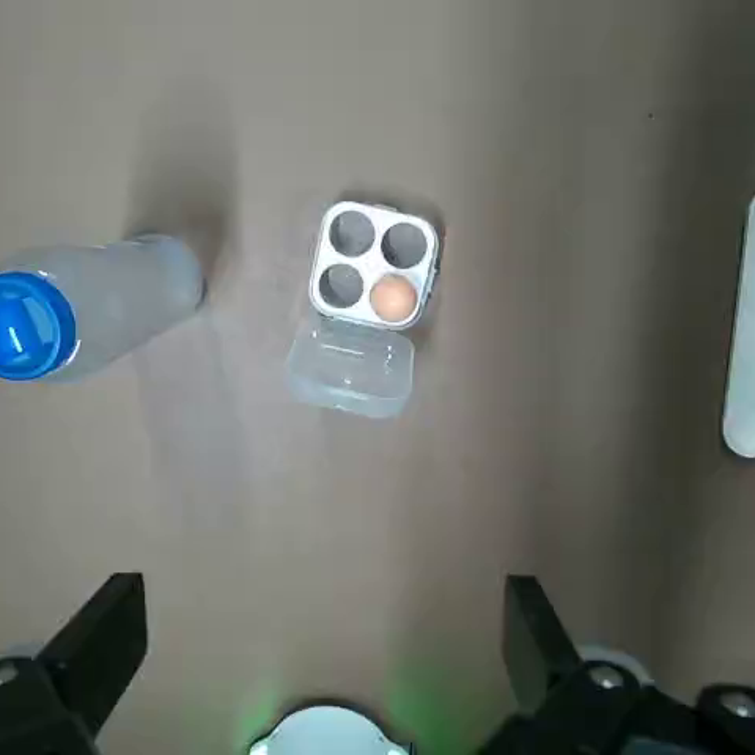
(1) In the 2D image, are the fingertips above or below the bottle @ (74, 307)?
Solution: The fingertips appear below the bottle @ (74, 307) in the 2D image.
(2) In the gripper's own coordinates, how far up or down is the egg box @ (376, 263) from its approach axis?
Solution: Go 11.0 cm up.
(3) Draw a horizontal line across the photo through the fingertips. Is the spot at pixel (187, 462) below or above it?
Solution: In the photo, the spot at pixel (187, 462) is above the fingertips.
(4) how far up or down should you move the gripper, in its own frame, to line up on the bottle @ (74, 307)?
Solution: It's 7.1 cm up.
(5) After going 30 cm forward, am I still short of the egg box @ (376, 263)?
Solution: yes
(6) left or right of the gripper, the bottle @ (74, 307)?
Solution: Confirmed: left.
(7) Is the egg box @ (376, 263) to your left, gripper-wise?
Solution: no
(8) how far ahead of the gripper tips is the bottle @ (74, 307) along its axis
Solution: Still 22.0 cm.
